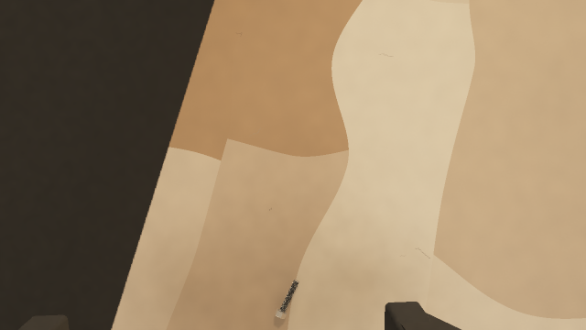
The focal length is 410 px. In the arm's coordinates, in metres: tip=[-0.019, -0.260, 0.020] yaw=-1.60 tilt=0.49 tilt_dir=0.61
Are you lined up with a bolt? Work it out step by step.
Bolt: pixel (287, 301)
Spot straight below the gripper: (325, 291)
Gap right in the picture ≈ -0.018 m
Gap up in the picture ≈ -0.005 m
Picture right, in the arm's axes = (cos(yaw), sin(yaw)) = (cos(-1.60), sin(-1.60)) = (-0.029, -1.000)
Picture up, in the arm's axes = (-sin(yaw), cos(yaw)) = (1.000, -0.029)
Move = gap right × picture right + gap up × picture up = -0.018 × (-0.029, -1.000) + (-0.005) × (1.000, -0.029) = (-0.004, 0.018) m
Target = tip + move = (-0.019, -0.260) + (-0.004, 0.018) = (-0.023, -0.242) m
Length of the move = √((-0.004)² + 0.018²) = 0.018 m
Lined up (within 0.02 m)? 0.018 < 0.02, so yes
